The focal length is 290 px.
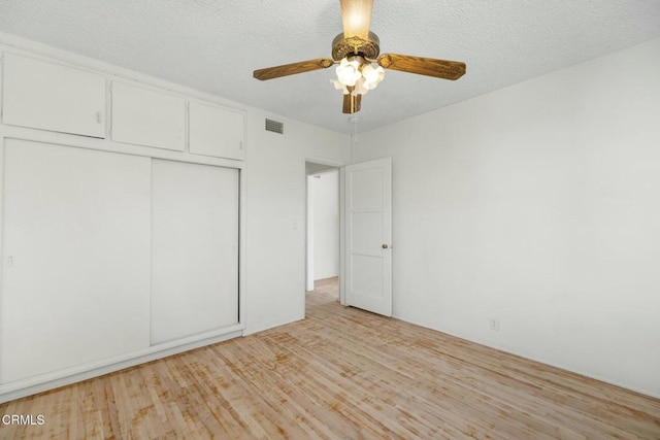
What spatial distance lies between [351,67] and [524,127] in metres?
2.23

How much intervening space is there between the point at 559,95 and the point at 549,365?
2426 millimetres

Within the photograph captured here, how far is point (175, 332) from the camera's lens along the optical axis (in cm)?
294

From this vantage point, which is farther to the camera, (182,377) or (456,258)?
(456,258)

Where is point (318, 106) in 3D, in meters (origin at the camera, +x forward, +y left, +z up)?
(3.38, 0.14, 1.33)

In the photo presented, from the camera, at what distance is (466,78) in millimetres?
2727

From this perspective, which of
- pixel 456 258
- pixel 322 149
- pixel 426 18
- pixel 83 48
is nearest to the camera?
pixel 426 18

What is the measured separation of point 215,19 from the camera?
1.94m

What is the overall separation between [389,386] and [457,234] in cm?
182

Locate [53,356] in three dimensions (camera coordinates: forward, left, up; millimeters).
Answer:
(2258, 2161, -1063)

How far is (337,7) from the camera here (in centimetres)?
180

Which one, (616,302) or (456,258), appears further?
(456,258)

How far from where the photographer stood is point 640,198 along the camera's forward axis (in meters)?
2.20

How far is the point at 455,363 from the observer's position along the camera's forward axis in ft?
8.79

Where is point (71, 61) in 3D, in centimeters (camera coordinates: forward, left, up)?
(232, 207, 128)

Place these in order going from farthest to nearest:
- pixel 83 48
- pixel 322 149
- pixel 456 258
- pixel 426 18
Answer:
pixel 322 149, pixel 456 258, pixel 83 48, pixel 426 18

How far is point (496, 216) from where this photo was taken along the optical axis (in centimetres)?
298

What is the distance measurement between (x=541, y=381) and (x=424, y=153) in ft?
8.40

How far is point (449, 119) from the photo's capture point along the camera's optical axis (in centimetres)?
337

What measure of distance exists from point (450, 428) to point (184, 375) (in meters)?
2.12

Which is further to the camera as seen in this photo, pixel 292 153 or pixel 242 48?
pixel 292 153

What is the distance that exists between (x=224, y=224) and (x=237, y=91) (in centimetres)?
143

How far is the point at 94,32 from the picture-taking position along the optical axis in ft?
6.84
